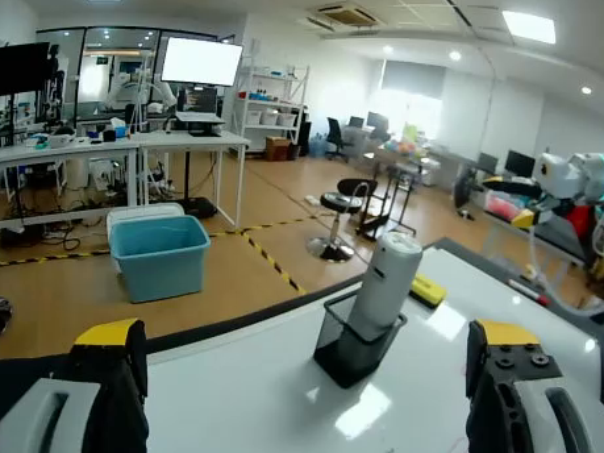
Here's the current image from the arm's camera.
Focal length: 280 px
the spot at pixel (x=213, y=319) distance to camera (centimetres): 135.9
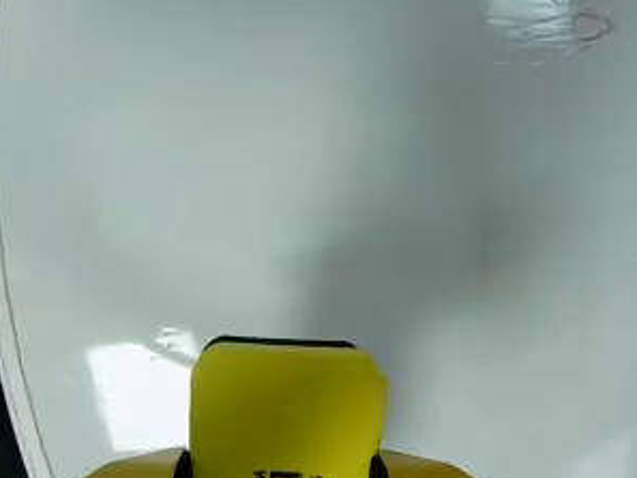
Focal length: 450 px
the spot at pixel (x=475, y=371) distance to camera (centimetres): 22.0
